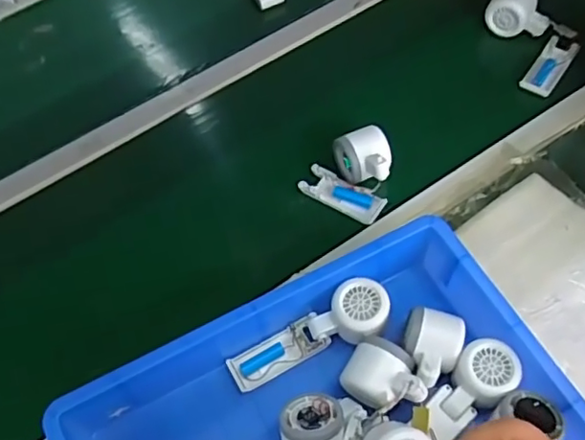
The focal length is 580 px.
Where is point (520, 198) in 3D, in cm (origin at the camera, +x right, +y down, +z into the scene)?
(26.6, -2.4, 67.8)

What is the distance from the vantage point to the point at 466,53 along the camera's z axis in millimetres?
844

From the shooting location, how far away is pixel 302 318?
0.604 m

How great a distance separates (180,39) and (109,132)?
24.0cm

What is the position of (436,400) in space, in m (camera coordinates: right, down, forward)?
(0.136, 0.170, 0.533)

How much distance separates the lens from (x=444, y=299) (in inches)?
24.56

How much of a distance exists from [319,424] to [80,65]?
65.2cm

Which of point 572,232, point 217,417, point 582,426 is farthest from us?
point 572,232

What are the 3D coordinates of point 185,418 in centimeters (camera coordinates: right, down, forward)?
(-10.8, 20.1, 57.4)

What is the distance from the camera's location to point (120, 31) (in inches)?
36.51

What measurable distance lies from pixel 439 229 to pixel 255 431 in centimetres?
28.0

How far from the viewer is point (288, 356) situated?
594 millimetres

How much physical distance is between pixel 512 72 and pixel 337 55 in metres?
0.245

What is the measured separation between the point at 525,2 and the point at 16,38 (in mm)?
734

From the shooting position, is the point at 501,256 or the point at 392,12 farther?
the point at 392,12

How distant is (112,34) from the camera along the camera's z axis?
92.4 centimetres

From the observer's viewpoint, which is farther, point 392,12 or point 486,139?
point 392,12

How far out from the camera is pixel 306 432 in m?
0.502

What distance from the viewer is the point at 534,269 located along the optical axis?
630 millimetres

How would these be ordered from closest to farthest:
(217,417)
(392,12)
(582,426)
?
1. (582,426)
2. (217,417)
3. (392,12)

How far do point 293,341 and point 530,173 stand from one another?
35.4 centimetres

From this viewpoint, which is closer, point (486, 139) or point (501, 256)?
point (501, 256)

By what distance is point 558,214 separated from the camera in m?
0.667
